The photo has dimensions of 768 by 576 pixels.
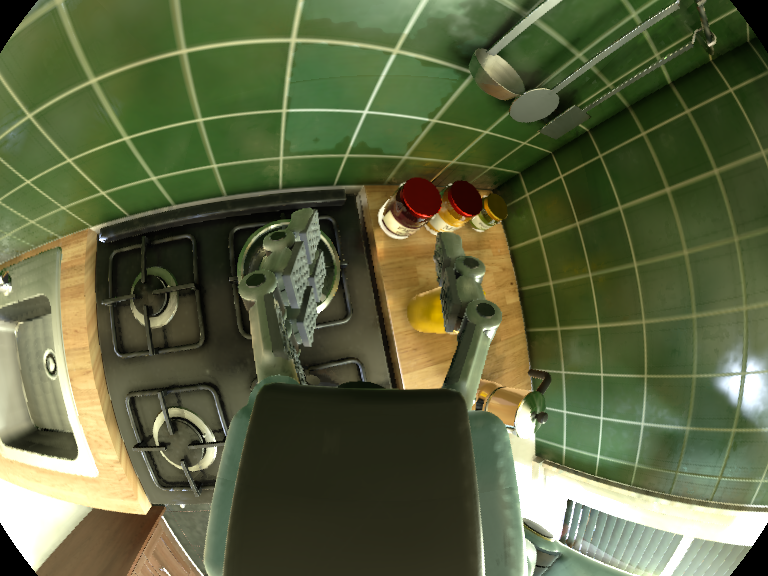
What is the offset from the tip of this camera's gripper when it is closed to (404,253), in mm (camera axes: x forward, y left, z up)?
(406, -45, 51)

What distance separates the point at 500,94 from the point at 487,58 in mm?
64

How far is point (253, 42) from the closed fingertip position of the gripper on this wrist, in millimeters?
245

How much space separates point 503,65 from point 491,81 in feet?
0.222

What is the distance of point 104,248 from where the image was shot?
34.4 centimetres

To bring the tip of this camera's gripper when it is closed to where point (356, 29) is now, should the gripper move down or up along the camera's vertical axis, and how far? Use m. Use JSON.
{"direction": "up", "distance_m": 0.230}

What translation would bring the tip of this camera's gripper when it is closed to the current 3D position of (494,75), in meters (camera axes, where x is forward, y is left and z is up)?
(0.091, -0.135, 0.234)

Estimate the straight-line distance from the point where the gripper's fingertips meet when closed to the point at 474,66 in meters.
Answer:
0.238

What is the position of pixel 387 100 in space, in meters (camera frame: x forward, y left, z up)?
(0.297, -0.005, 0.246)

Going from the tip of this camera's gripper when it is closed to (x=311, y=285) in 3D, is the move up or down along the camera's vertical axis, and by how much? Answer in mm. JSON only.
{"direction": "down", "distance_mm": 19}

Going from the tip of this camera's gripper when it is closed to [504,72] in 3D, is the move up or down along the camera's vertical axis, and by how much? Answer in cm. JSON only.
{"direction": "up", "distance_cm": 23.6}

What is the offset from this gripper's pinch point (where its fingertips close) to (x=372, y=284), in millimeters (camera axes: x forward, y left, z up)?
(441, 22, -12)

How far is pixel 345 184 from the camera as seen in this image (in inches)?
20.54

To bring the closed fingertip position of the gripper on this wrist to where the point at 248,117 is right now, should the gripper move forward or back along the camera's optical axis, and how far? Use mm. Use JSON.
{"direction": "forward", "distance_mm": 121}

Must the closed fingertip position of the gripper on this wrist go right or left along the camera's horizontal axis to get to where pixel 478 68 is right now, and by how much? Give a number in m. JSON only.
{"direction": "right", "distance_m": 0.099}

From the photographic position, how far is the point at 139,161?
0.246 meters

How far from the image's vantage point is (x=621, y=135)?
12.20 inches

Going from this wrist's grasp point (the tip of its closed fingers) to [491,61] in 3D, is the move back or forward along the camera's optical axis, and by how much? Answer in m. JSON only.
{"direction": "forward", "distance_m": 0.078}

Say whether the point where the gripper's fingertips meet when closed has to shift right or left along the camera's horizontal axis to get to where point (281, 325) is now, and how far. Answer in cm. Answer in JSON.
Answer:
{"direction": "left", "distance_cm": 2.8}

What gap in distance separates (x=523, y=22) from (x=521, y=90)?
8.4cm
